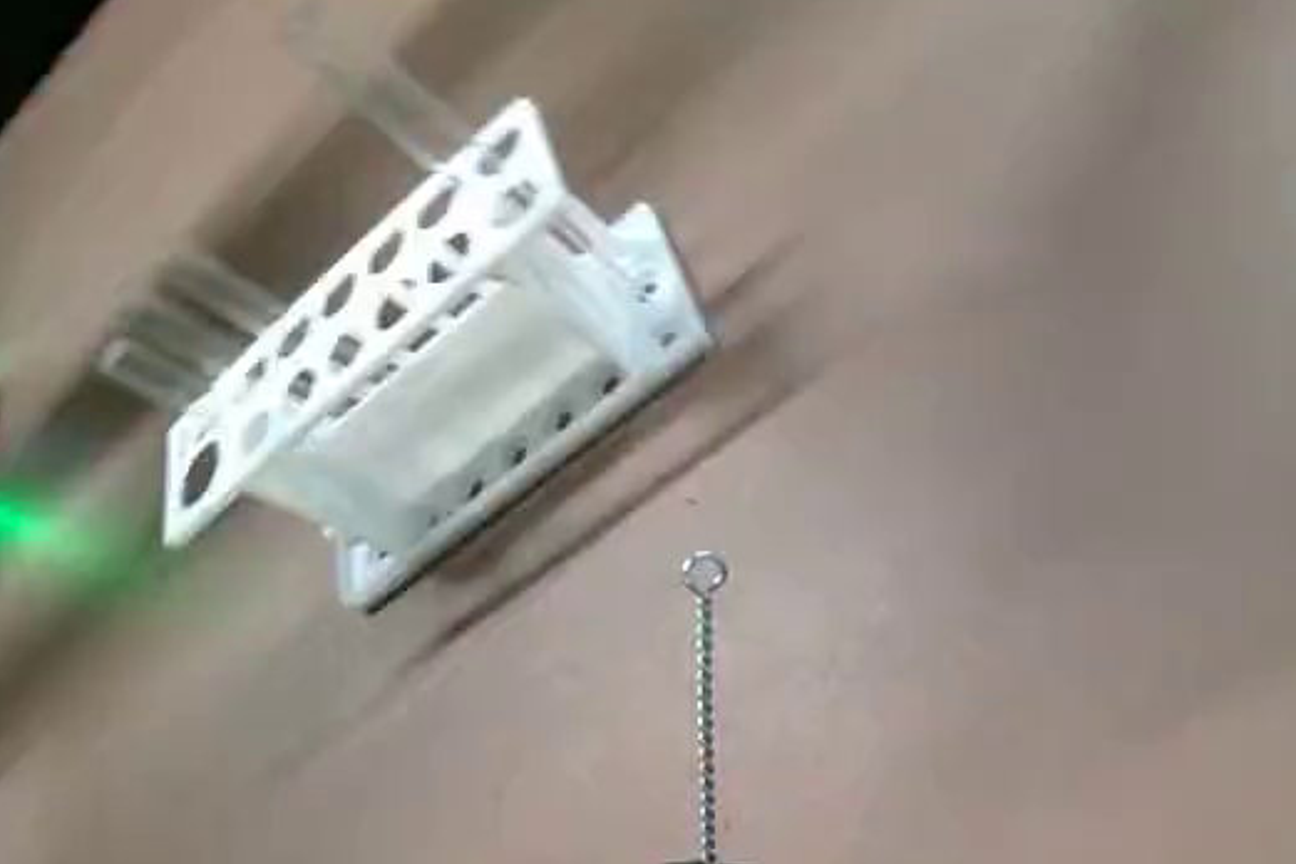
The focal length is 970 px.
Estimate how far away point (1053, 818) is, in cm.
26.5
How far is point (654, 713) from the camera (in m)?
0.350
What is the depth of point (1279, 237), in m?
0.290
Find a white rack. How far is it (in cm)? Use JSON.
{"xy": [497, 324], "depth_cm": 37.0}
